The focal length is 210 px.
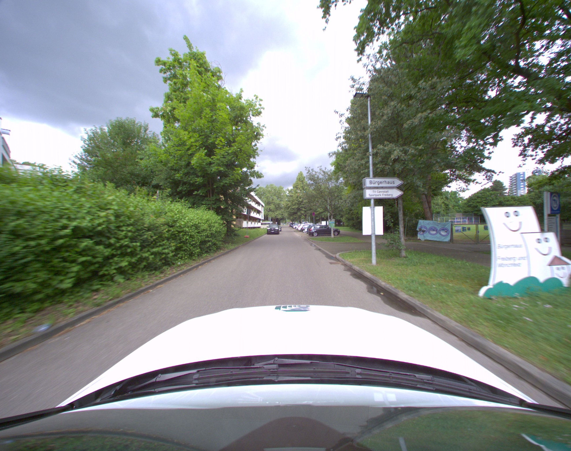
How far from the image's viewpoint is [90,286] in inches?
170

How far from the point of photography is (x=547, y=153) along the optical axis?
8940 millimetres

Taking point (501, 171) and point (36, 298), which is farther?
point (501, 171)

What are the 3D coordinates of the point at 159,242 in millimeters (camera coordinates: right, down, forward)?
(-3932, 546, 6466)

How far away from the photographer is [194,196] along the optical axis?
47.0ft

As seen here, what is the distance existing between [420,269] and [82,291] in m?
8.51

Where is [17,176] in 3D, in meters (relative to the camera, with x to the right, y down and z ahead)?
(-5.90, -1.03, 4.63)

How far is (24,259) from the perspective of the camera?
3.19m

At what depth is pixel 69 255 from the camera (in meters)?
3.85

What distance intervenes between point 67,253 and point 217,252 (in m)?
7.55

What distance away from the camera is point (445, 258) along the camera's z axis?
859cm

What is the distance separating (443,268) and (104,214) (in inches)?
371

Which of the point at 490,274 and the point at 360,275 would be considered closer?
the point at 490,274

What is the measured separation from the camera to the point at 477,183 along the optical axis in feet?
67.8

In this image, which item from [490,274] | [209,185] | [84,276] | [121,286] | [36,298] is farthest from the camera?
[209,185]

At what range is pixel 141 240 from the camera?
20.9ft

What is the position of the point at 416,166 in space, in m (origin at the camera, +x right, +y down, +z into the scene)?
(4.71, -2.10, 7.90)

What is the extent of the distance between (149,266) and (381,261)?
7721 mm

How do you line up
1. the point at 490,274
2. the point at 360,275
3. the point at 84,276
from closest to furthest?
the point at 84,276
the point at 490,274
the point at 360,275

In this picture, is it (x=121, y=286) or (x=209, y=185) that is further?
(x=209, y=185)

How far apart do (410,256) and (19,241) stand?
9674 millimetres

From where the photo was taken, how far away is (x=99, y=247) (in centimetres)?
444

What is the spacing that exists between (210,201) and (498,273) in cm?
1377
